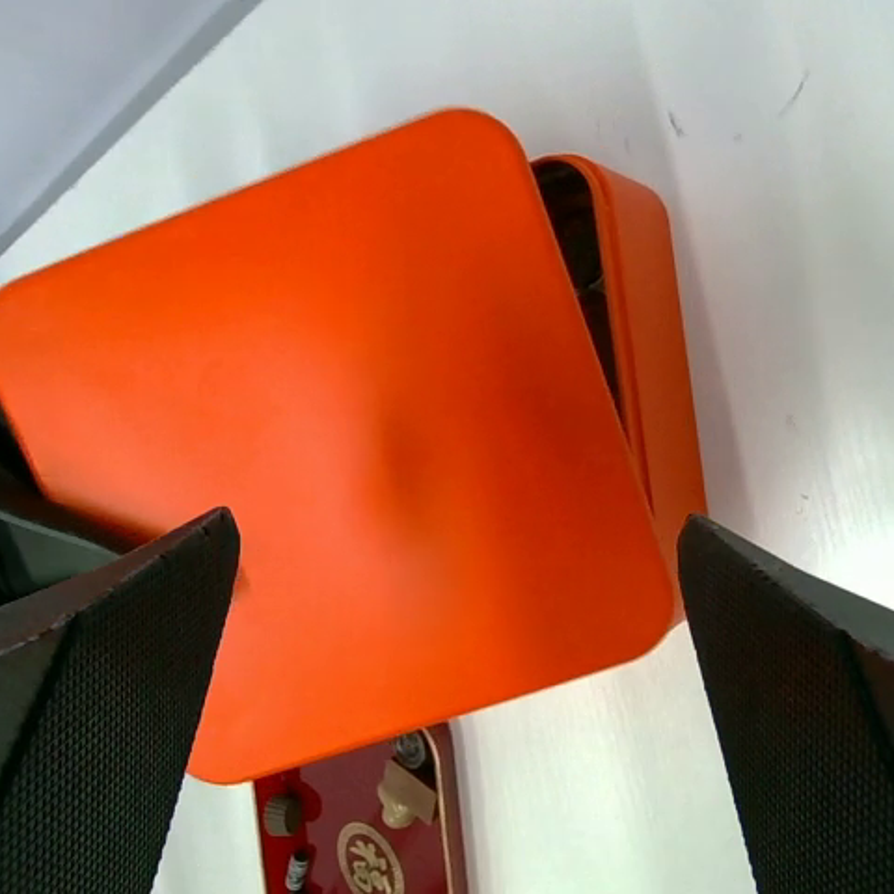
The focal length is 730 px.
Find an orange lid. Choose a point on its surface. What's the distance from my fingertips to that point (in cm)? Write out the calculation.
Where the fingertips would meet: pixel (454, 534), depth ≈ 14.9 cm
Orange lid: pixel (343, 352), depth ≈ 21.9 cm
Ahead = object depth − fingertip depth = 21.9 − 14.9 = 7.0 cm
Right of the fingertips ≈ -3.5 cm
Down from the fingertips ≈ -4.6 cm
Straight-line distance = √(ahead² + right² + down²) = √(7.0² + (-3.5)² + (-4.6)²) = 9.1 cm
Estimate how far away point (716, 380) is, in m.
0.287
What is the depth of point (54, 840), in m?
0.086
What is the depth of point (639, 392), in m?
0.252
